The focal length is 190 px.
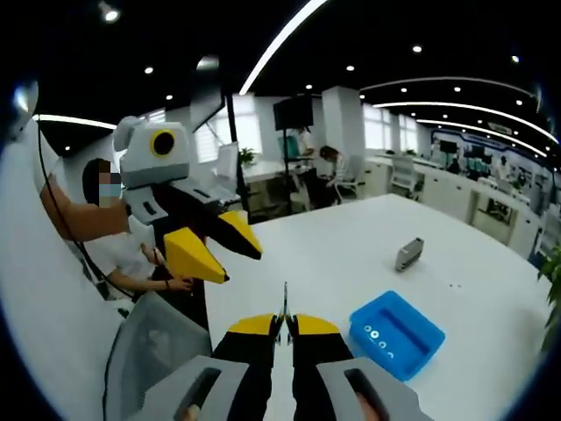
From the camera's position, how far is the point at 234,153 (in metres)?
0.74

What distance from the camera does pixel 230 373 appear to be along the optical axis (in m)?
0.04

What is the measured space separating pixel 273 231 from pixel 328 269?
309 mm

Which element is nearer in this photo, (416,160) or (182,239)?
(182,239)

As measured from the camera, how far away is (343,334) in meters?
0.30

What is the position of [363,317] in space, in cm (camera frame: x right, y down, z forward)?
(15.8, 18.0, 30.6)

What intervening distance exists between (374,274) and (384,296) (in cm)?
14.1

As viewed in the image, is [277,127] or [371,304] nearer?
[371,304]

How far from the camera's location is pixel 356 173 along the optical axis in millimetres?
2096

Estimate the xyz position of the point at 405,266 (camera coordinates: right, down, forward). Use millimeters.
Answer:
(341, 114, 425)

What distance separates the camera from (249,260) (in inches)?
22.33

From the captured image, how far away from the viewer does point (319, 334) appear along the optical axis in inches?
3.04

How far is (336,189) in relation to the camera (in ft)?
7.29

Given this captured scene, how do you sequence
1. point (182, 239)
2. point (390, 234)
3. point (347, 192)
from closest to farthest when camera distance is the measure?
1. point (182, 239)
2. point (390, 234)
3. point (347, 192)

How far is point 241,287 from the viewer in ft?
1.50

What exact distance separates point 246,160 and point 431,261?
3065mm

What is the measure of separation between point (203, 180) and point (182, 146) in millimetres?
4368

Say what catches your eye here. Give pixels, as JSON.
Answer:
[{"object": "tweezers", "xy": [285, 299]}]
